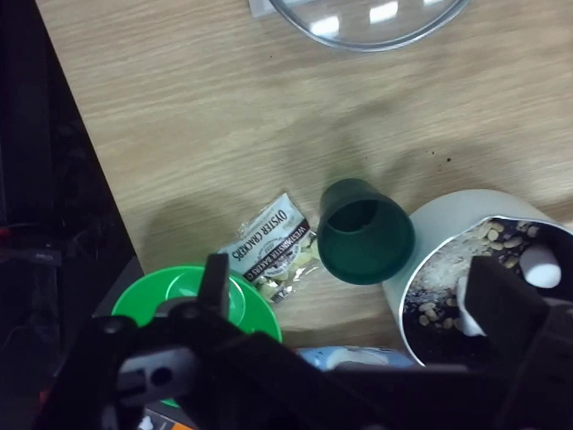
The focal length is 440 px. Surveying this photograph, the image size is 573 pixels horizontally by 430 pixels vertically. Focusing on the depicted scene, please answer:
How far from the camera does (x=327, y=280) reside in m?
0.450

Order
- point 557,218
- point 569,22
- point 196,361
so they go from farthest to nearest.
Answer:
1. point 557,218
2. point 569,22
3. point 196,361

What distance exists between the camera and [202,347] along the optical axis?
3.95 inches

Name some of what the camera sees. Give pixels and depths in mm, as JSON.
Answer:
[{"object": "white saucepan", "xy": [449, 216], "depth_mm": 370}]

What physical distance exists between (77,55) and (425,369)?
381 mm

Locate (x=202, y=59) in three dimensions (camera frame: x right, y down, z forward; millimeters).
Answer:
(-71, -133, 371)

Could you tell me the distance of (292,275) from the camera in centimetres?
43.7

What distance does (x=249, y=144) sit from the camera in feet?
1.305

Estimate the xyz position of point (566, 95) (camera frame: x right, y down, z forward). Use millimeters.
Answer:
(241, -103, 388)

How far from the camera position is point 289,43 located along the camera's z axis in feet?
1.210

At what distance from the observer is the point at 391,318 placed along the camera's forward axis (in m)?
0.467

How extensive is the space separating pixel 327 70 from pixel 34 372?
450mm

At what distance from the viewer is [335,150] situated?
401 mm

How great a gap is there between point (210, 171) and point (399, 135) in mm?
175

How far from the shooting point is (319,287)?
0.453m

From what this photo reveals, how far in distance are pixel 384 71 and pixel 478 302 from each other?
0.271m

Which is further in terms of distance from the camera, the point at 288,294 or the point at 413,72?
the point at 288,294

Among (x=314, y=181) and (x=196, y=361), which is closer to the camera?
(x=196, y=361)
